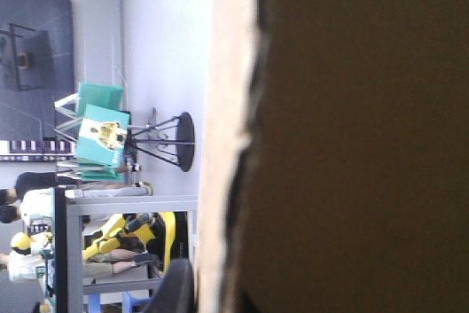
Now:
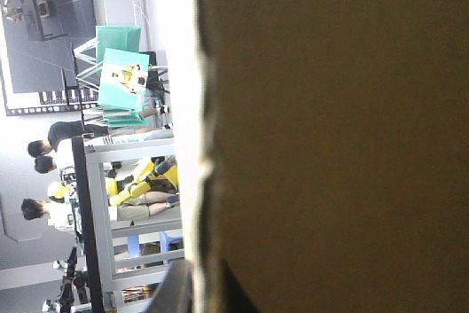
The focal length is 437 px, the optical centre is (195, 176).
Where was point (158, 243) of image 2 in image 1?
[119, 304]
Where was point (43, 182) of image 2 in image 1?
[5, 232]
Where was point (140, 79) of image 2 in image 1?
[119, 136]
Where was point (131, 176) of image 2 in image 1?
[100, 232]
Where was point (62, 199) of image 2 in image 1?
[27, 251]
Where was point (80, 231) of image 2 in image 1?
[51, 285]
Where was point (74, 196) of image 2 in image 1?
[48, 247]
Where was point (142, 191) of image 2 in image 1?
[111, 248]
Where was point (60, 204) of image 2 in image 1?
[23, 256]
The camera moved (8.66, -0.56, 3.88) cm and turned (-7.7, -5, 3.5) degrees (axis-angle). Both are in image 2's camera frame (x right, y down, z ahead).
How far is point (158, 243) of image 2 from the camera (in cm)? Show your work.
In image 1: (119, 304)
Lens distortion: small
With the camera's turn undone = (119, 304) rotated by (7.7, 5, -3.5) degrees = (165, 244)
Parallax in x = 165 - 158 = 7 px, too small to triangulate
Depth by eye ≈ 482.4 cm
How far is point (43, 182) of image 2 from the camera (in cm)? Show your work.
In image 1: (5, 232)
Lens distortion: small
With the camera's turn undone = (5, 232) rotated by (7.7, 5, -3.5) degrees = (52, 182)
Parallax in x = 52 - 43 = 9 px, too small to triangulate
Depth by eye ≈ 570.4 cm
